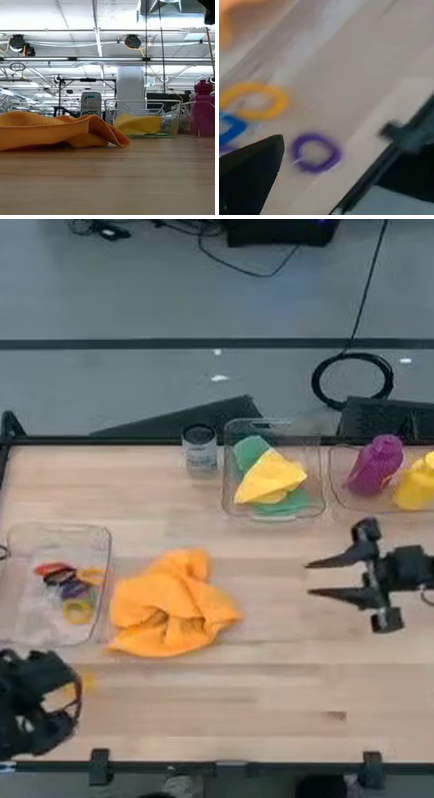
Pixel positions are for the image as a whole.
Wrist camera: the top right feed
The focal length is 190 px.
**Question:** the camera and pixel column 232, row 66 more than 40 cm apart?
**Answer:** No.

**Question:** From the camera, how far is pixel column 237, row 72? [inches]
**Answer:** 7.1 in.

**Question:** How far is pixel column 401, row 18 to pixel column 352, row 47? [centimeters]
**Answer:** 8.5 cm.

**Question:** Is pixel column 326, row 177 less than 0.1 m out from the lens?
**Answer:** No.

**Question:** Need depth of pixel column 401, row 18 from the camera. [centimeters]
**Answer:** 24.7 cm.

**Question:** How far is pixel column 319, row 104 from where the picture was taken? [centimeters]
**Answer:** 21.5 cm.

